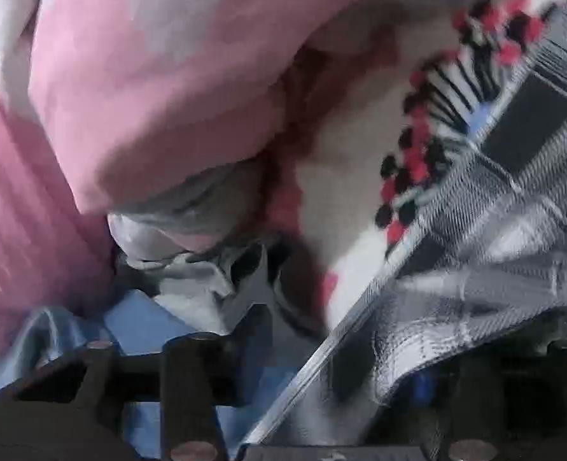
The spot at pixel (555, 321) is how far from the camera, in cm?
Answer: ~8.8 cm
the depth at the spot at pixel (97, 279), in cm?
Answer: ~37.7 cm
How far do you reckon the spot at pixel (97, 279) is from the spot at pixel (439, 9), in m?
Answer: ~0.328 m
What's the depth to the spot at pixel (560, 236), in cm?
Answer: ~10.8 cm
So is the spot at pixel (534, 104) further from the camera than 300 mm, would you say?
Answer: No
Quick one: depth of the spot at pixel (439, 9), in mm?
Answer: ~169 mm
